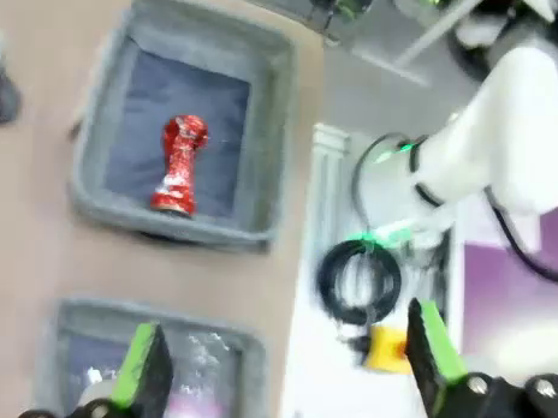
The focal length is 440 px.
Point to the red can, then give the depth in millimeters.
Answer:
(179, 161), 469 millimeters

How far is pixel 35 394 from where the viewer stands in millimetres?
289

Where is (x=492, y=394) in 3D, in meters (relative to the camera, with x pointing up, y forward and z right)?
(-0.044, 0.090, 0.051)

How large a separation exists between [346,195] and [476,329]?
357 millimetres

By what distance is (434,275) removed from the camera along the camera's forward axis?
2.642 feet

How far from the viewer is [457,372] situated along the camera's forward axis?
3.94 inches

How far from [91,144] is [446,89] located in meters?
2.019

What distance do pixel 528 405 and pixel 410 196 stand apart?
610mm

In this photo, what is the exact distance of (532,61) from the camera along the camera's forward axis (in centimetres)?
48.6

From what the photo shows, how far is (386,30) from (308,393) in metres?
1.877

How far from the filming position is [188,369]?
438 mm

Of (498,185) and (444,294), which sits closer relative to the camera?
(498,185)

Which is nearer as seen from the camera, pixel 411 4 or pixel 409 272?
pixel 409 272

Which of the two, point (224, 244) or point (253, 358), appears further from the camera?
point (224, 244)

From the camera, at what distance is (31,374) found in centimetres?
38.1

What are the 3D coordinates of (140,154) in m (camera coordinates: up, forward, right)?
(0.065, 0.497, -0.164)

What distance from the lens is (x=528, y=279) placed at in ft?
2.577

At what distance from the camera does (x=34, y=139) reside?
0.451 m
